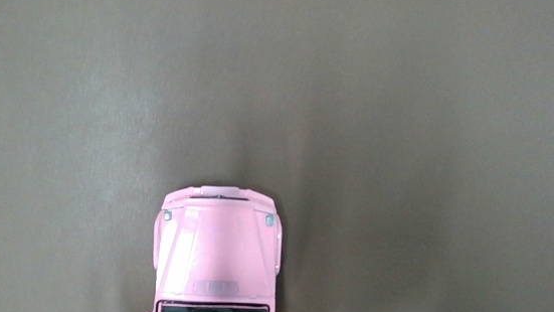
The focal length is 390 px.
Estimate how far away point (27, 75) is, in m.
0.16
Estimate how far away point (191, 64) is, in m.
0.17
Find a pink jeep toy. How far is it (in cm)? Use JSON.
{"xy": [217, 235], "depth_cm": 14.3}
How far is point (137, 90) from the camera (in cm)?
16.7
